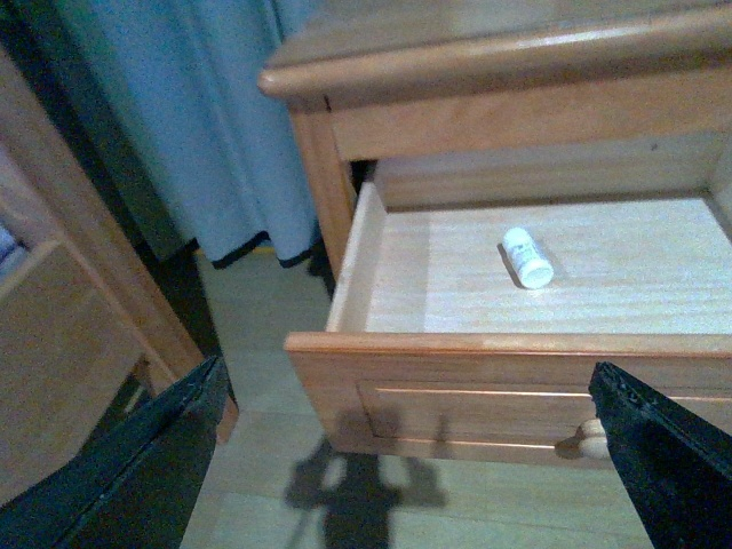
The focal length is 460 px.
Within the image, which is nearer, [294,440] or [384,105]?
[384,105]

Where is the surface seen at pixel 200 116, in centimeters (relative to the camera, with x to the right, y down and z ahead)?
(-28.4, -28.4, 78.0)

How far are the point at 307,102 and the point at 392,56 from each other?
8.4cm

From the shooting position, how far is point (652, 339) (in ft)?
0.769

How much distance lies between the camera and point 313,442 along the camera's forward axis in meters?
0.657

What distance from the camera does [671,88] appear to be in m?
0.328

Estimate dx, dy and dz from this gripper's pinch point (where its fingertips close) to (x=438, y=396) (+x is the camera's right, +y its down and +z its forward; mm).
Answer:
(37, 51, 184)

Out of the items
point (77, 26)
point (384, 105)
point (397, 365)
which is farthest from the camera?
point (77, 26)

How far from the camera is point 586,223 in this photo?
44.0 centimetres

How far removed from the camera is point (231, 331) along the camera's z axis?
2.803 ft

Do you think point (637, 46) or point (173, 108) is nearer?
point (637, 46)

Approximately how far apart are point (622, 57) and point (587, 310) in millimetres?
191

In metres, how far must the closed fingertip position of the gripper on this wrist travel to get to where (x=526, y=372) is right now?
0.177

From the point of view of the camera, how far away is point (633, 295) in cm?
38.0

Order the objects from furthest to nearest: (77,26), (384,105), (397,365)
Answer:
(77,26) > (384,105) > (397,365)

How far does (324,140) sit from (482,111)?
0.136 meters

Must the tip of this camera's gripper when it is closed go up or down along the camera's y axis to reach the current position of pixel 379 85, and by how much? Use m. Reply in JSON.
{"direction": "up", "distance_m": 0.175}

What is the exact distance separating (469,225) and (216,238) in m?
0.605

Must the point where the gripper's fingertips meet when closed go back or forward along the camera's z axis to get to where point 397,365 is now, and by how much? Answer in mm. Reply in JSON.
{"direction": "forward", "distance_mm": 166}

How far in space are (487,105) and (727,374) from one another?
242 mm

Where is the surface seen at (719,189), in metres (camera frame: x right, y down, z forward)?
(0.314, -0.081, 0.401)

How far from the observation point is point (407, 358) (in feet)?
0.856

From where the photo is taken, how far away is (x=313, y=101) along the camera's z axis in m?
0.379

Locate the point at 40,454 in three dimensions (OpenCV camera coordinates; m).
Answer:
(-0.288, 0.153, 0.400)

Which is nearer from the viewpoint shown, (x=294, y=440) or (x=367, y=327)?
(x=367, y=327)

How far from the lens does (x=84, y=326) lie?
44.4cm

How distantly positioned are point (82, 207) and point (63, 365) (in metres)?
0.149
